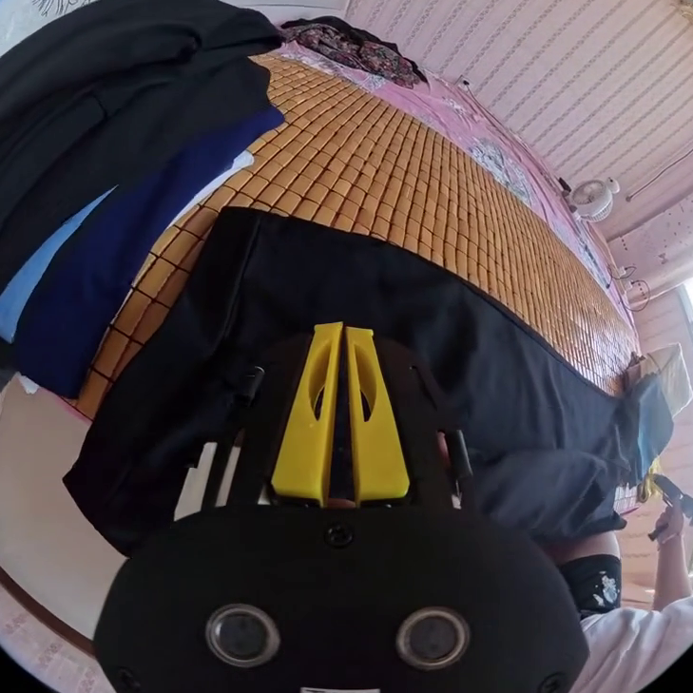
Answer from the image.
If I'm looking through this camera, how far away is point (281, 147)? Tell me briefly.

Roughly 32.7 cm from the viewpoint.

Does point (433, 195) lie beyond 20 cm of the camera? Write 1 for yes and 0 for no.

1

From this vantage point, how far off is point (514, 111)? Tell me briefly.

It's roughly 107.4 cm from the lens.

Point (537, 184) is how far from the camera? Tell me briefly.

Point (537, 184) sits about 84.7 cm away.

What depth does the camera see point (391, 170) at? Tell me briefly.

Maybe 40.4 cm.

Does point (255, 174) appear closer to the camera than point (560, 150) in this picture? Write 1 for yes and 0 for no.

1

